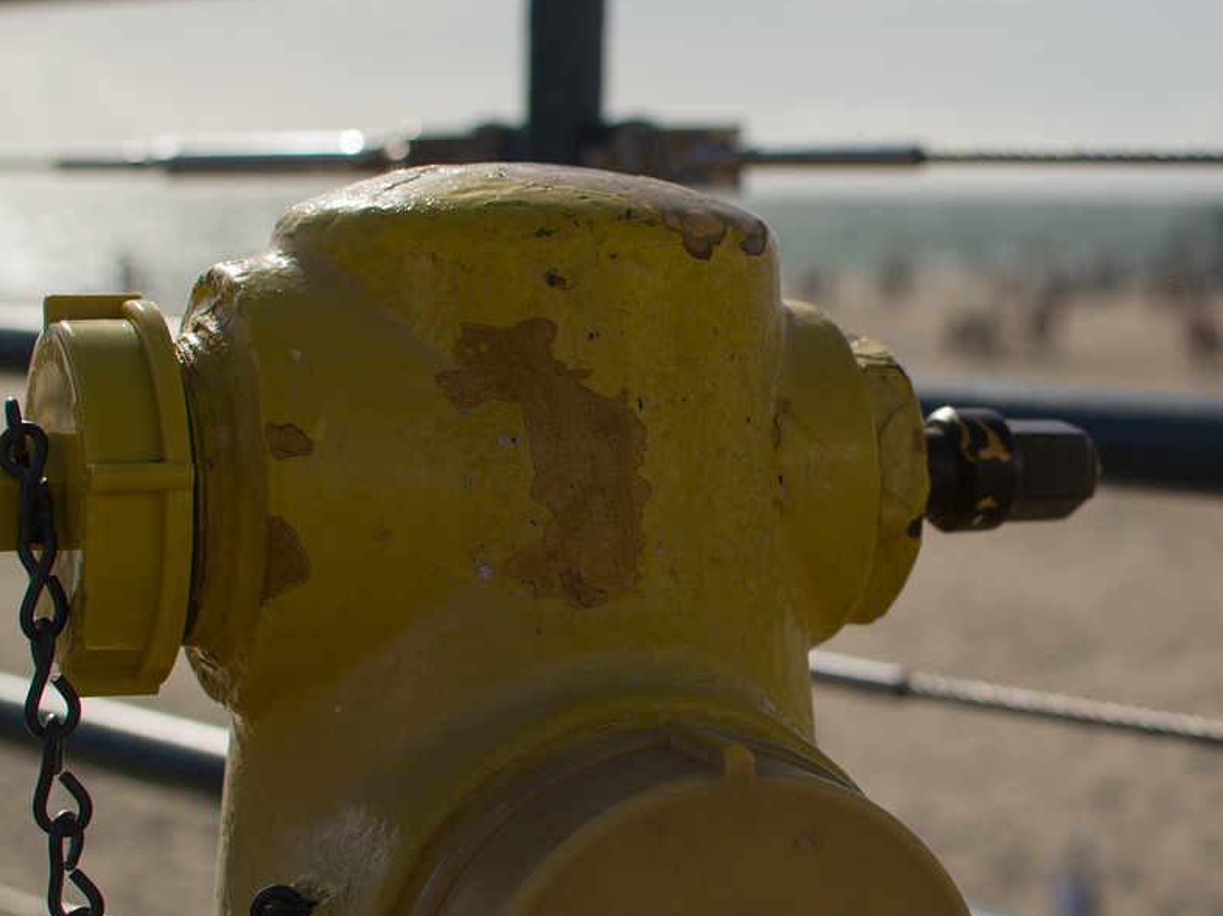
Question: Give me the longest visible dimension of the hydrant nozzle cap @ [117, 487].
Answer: About 94 mm

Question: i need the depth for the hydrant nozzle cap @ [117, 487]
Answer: About 655 mm

